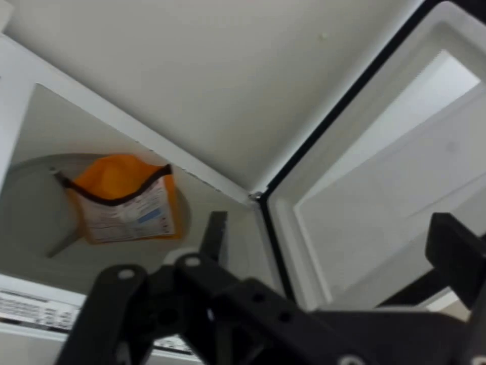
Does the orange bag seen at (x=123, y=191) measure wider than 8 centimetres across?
yes
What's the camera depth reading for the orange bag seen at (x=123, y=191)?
~50.1 centimetres
